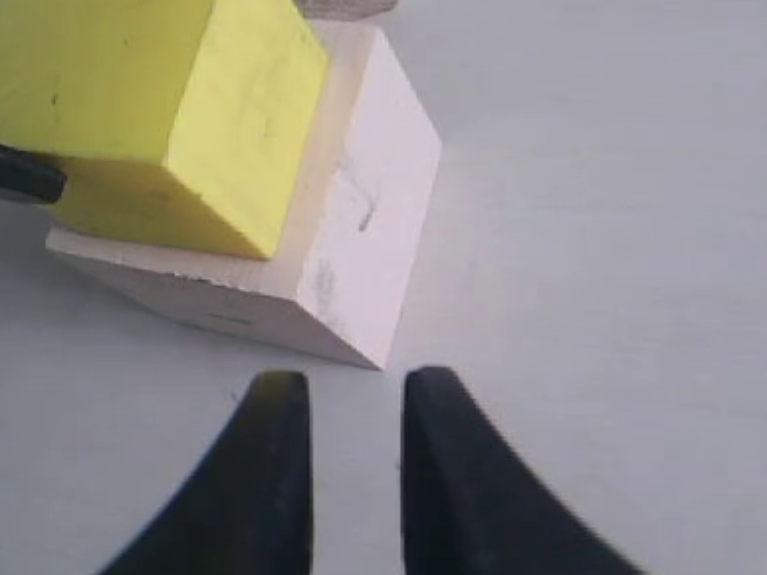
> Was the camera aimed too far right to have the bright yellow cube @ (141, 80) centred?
Yes
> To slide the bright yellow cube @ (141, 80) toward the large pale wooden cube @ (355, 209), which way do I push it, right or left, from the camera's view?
Right
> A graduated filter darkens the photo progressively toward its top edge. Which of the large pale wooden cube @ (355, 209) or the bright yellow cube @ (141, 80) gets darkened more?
The bright yellow cube
